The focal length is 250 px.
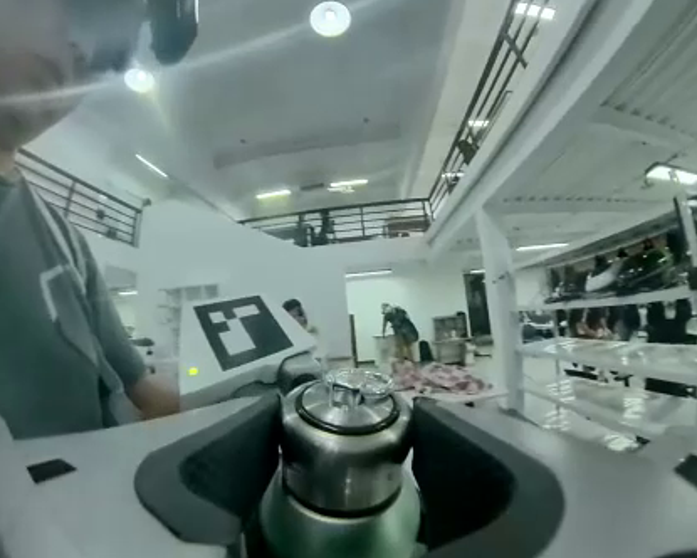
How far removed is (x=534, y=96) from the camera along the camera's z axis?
136.1 cm

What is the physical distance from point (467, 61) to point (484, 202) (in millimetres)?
2740

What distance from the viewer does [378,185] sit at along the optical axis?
24.898ft

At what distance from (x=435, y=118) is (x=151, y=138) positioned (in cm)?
617.5

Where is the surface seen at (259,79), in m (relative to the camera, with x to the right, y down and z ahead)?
(-1.536, -3.431, 3.576)

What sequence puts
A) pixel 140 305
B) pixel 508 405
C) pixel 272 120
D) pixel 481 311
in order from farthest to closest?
pixel 481 311, pixel 272 120, pixel 140 305, pixel 508 405

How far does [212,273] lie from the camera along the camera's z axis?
3781 millimetres

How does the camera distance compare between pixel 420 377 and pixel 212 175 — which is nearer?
pixel 420 377

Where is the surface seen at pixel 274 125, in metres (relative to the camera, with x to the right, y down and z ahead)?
(-1.566, -3.254, 4.776)

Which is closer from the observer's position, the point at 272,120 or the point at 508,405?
the point at 508,405

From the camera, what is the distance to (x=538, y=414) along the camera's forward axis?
2.30 m

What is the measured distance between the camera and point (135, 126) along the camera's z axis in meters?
3.87

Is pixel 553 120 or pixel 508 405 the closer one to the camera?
pixel 553 120

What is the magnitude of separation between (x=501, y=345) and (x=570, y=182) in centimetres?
230.0

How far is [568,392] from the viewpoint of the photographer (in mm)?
1766

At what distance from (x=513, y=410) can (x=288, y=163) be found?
6.84 m

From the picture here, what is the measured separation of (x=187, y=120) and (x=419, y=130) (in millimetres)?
4938

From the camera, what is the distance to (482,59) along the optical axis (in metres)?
3.02

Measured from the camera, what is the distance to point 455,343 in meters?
5.87

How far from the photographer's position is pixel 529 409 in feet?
8.07

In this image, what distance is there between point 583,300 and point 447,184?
11.628 ft

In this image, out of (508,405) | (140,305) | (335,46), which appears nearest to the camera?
(508,405)

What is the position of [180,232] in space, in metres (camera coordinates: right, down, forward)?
(-2.880, -0.787, 3.860)
